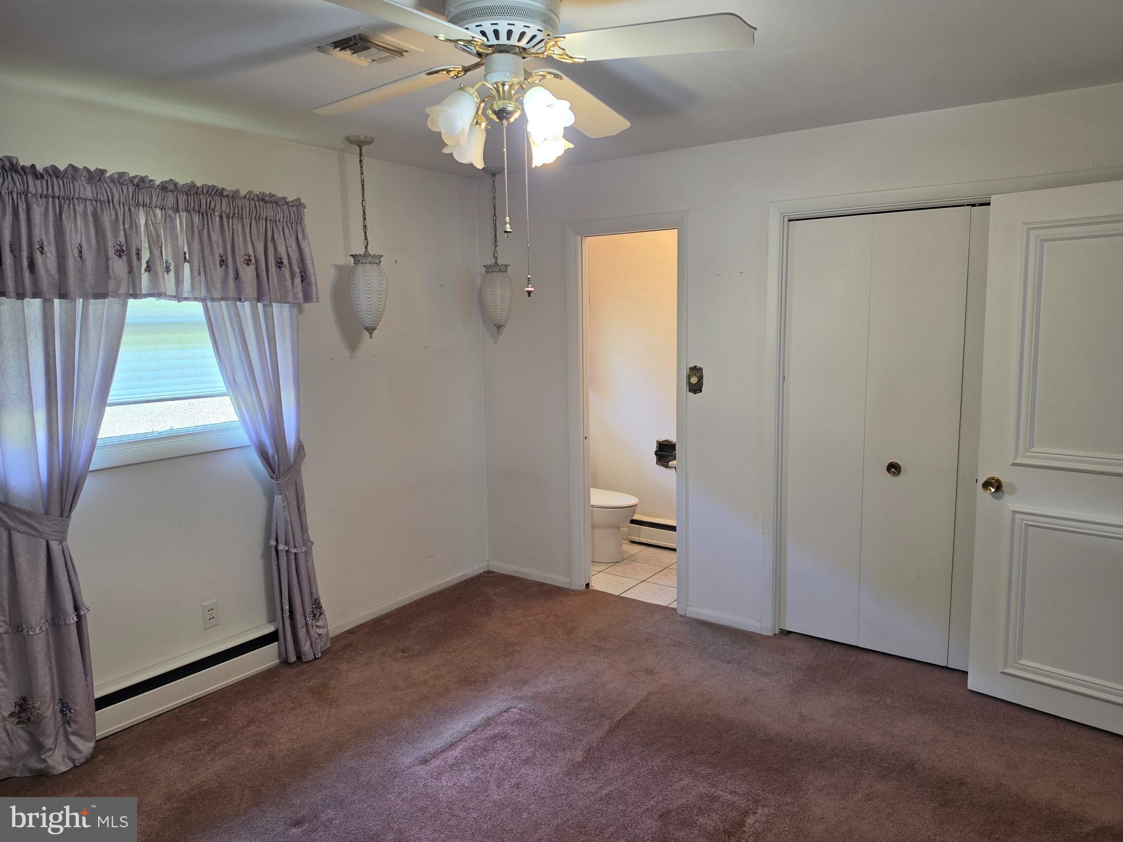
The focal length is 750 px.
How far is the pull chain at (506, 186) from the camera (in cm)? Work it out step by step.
Opposite edges: (506, 123), (507, 234)
Actual size: about 28.8 cm
Size in pixels = sqrt((507 - 506)^2 + (234 - 123)^2) = 111 px
Depth = focal length * actual size / size in pixels = 750 * 28.8 / 111 = 194.6 cm
